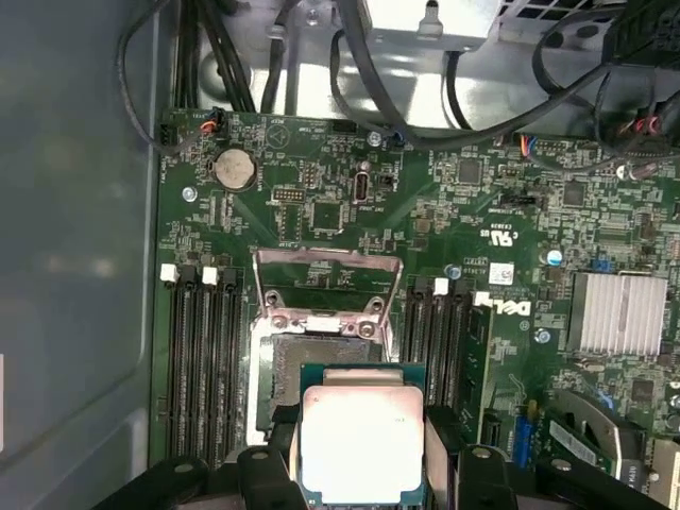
Please work out how wide the silver heatsink is. (in millimetres) The real width of the silver heatsink is roughly 47 mm.
Give the depth of the silver heatsink relative to the camera. (in millimetres) The camera is separated from the silver heatsink by 221 mm.
